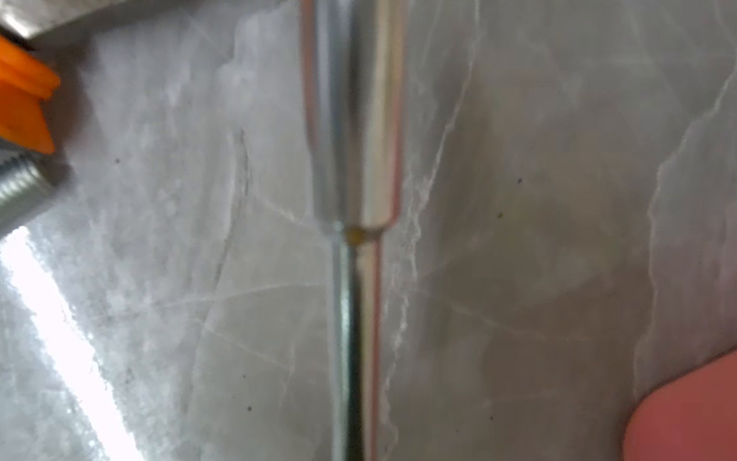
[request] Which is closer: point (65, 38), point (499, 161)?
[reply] Comparing how far point (65, 38) and point (499, 161) are from the camera, the nearer is point (65, 38).
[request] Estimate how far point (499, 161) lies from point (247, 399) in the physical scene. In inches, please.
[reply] In the real scene, point (247, 399) and point (499, 161) are separated by 3.6 inches, point to point.
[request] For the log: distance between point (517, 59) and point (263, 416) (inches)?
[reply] Taking depth into account, point (517, 59) and point (263, 416) are 4.5 inches apart.
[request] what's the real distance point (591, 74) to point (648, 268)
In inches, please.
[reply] Measured point to point, point (591, 74) and point (648, 268) are 2.3 inches apart.
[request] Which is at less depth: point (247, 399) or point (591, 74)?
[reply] Of point (247, 399) and point (591, 74), the camera is closer to point (247, 399).
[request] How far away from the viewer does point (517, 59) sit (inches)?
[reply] Looking through the camera, point (517, 59) is about 5.1 inches away.
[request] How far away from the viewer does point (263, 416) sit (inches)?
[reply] The estimated depth of point (263, 416) from the camera is 4.5 inches.
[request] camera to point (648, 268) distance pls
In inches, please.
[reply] In camera coordinates, point (648, 268) has a depth of 5.6 inches.
